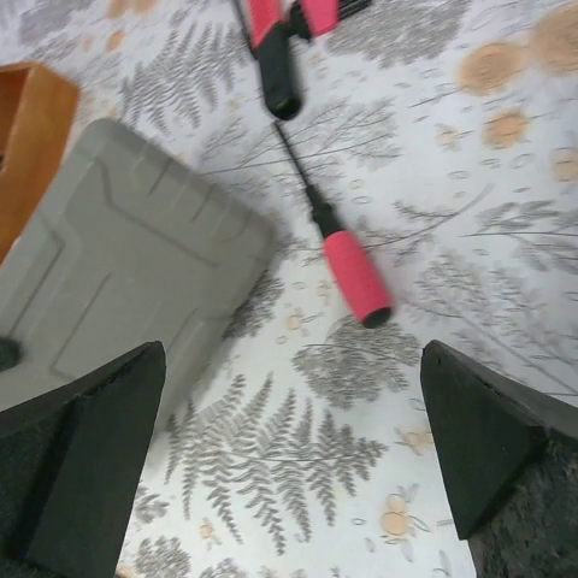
Left or right: which direction should I push the grey plastic case @ (x=135, y=253) to widen its gap from the photo's centre line?
a. right
b. left
Answer: b
Which way should the grey plastic case @ (x=135, y=253) slide to get farther from the centre of the photo, right or left?
a. right
b. left
Answer: b
